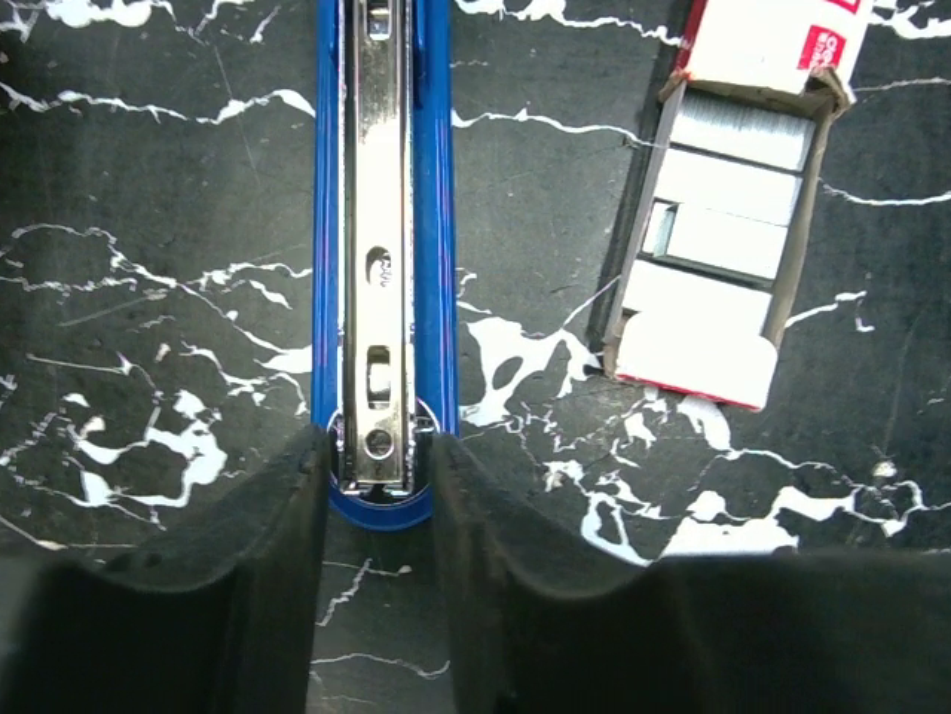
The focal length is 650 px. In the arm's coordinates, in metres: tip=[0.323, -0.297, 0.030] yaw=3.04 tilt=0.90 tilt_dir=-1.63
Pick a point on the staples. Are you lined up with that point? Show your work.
Staples: pixel (722, 223)
Going straight down, the gripper lands at: (377, 439)
Error right in the picture ≈ 0.079 m
Error up in the picture ≈ 0.049 m
Picture right, in the arm's axes = (cos(yaw), sin(yaw)) = (cos(3.04), sin(3.04)) = (-0.995, 0.101)
Picture up, in the arm's axes = (-sin(yaw), cos(yaw)) = (-0.101, -0.995)
Move = error right × picture right + error up × picture up = 0.079 × (-0.995, 0.101) + 0.049 × (-0.101, -0.995) = (-0.084, -0.041) m
Goal = tip + move = (0.323, -0.297) + (-0.084, -0.041) = (0.239, -0.338) m
Length of the move = √((-0.084)² + (-0.041)²) = 0.093 m
Lined up (within 0.02 m)? 0.093 ≥ 0.02, so no
